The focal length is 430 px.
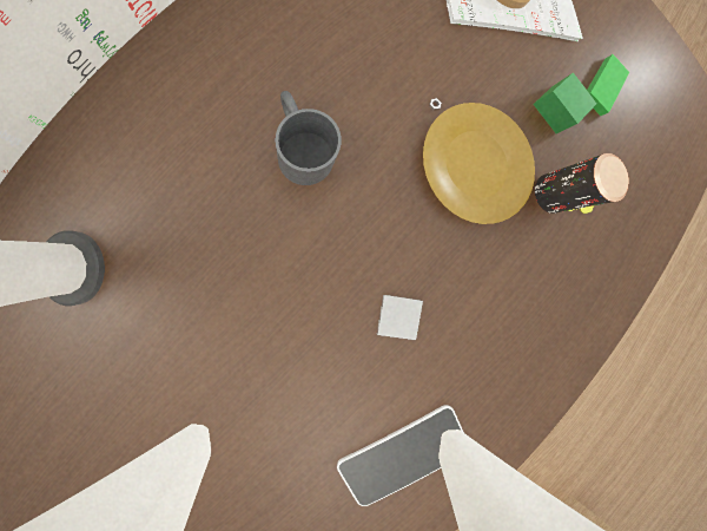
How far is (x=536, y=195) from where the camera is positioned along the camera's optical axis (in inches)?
20.32

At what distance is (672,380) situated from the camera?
1512 millimetres

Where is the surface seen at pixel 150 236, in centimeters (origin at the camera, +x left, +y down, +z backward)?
(23.5, -3.3, -45.9)

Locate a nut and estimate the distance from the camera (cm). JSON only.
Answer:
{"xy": [431, 106], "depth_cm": 50.0}

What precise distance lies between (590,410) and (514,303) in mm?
1281

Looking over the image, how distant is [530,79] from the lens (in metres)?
0.526

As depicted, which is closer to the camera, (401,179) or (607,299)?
(401,179)

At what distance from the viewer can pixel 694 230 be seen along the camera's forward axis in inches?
60.07

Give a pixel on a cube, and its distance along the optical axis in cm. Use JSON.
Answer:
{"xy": [565, 104], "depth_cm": 47.6}

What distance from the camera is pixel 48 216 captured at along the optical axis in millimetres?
438

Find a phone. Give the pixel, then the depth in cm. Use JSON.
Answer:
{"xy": [397, 458], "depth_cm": 49.3}

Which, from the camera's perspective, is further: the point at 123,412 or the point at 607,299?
the point at 607,299

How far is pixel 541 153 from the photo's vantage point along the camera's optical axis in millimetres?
527

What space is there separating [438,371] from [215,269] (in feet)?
0.958

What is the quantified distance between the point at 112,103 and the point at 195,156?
0.138m

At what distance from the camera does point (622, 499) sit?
148.8cm

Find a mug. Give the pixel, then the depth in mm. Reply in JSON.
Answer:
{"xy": [305, 143], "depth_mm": 480}

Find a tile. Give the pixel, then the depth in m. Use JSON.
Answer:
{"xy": [400, 318], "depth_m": 0.494}

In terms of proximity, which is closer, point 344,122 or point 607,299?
point 344,122

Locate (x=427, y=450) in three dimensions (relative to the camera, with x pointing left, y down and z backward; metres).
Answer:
(-0.093, 0.230, -0.499)

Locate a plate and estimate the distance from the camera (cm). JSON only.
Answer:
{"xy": [478, 163], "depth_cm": 50.9}

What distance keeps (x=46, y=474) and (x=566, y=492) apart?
1751 mm

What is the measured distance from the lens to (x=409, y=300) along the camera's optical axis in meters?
0.495
